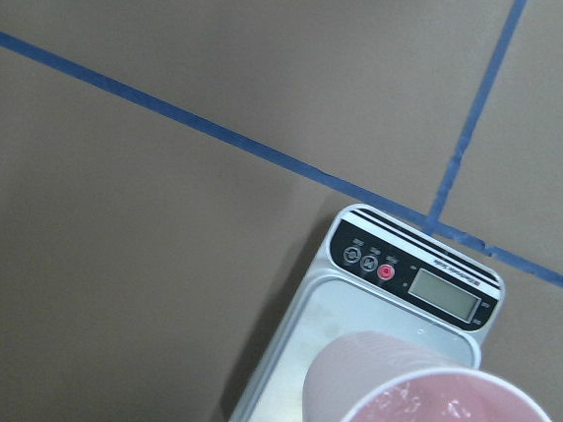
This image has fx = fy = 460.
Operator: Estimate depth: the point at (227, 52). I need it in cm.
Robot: Approximately 35.1 centimetres.
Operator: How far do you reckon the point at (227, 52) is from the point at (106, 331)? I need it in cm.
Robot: roughly 23.2 centimetres
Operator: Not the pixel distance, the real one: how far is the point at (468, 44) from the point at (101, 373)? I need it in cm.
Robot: I'd say 38.5 centimetres.
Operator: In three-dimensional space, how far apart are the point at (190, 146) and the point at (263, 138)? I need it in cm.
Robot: That's roughly 5.6 centimetres.
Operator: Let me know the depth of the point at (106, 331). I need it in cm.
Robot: Around 34.6 centimetres.
